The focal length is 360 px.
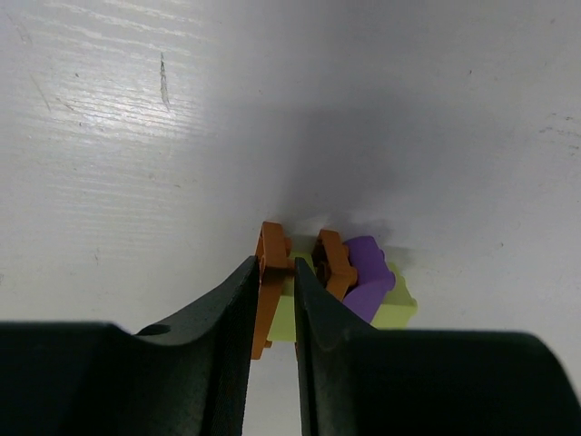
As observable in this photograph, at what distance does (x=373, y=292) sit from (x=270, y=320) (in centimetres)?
4.8

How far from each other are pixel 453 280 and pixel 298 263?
0.120m

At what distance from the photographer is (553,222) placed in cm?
18.9

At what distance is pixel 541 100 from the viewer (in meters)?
0.148

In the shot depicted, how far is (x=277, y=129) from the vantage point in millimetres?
144

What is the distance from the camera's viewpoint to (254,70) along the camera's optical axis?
13.0 centimetres

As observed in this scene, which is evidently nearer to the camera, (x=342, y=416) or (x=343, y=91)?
(x=342, y=416)

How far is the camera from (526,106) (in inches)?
5.87

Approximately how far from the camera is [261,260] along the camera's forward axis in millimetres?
166

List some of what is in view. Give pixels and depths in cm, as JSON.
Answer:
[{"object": "short dark scratch", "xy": [163, 81], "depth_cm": 12.9}]

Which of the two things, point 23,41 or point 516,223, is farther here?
point 516,223

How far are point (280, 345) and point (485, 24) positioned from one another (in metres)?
0.196

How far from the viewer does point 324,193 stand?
164mm

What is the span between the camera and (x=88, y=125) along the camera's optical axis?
13.6 centimetres

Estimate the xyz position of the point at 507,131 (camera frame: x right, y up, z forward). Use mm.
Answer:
(96, 39, 155)

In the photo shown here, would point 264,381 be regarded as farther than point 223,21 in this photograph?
Yes

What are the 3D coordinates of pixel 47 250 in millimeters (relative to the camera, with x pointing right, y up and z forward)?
(-114, -14, 166)

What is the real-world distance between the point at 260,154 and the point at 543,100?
0.399ft
